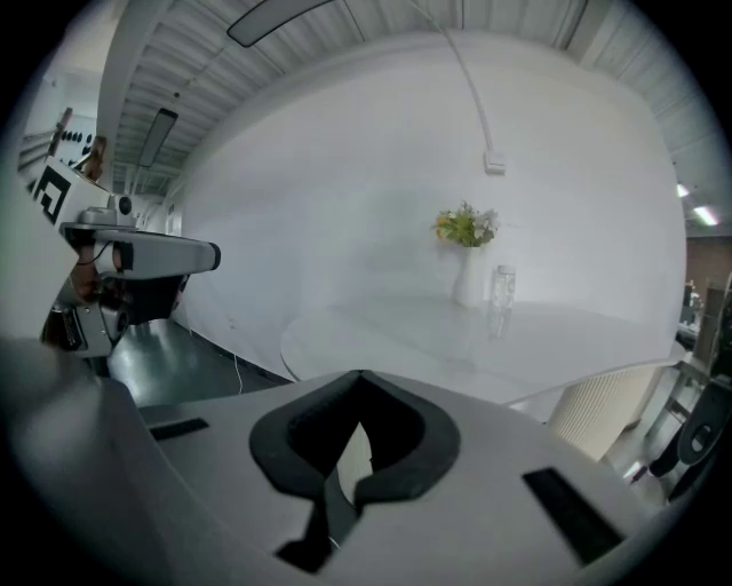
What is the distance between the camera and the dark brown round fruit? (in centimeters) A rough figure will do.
There isn't a dark brown round fruit in this view.
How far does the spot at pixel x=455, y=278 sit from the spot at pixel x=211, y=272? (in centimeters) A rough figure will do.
186 cm.
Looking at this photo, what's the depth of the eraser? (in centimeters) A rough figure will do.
The camera can't see the eraser from here.
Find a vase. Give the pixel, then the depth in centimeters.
x=467, y=279, 55 cm
